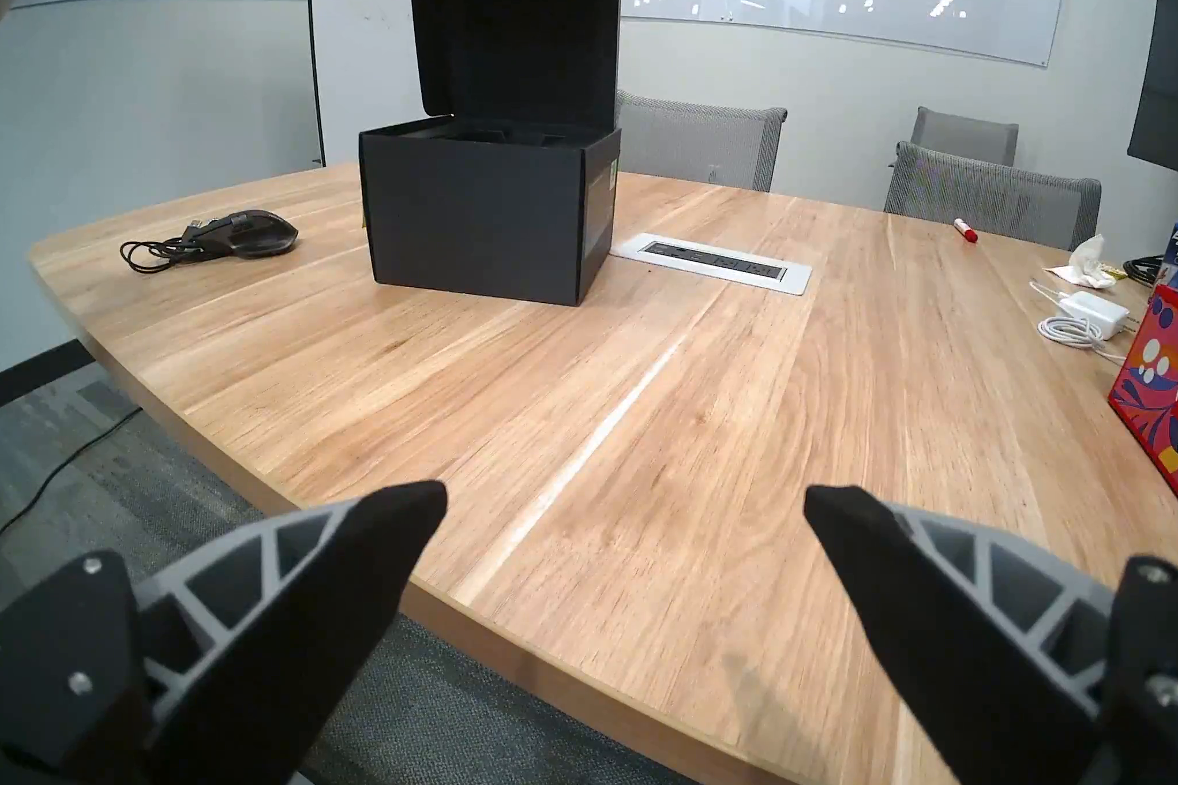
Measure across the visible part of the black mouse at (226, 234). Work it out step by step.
Actual size ≈ 13.6 cm
Opposite edges: (183, 237), (297, 230)
Size in the image = √((297 − 183)² + (237 − 230)²) = 114 px
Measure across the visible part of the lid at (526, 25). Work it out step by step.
Actual size ≈ 22.7 cm
Opposite edges: (413, 16), (617, 34)
Size in the image = √((617 − 413)² + (34 − 16)²) = 205 px
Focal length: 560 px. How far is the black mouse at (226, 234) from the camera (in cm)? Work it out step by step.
Distance from the camera = focal length × actual size / size in the image = 560 × 13.6 / 114 = 66.8 cm
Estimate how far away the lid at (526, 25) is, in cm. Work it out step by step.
Distance from the camera = focal length × actual size / size in the image = 560 × 22.7 / 205 = 62.0 cm
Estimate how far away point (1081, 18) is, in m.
1.996
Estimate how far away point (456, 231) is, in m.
0.541
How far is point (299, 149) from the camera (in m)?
2.382
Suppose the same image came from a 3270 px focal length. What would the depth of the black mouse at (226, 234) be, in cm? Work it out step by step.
Distance from the camera = focal length × actual size / size in the image = 3270 × 13.6 / 114 = 390.1 cm
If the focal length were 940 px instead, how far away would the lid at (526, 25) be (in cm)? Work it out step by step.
Distance from the camera = focal length × actual size / size in the image = 940 × 22.7 / 205 = 104.1 cm
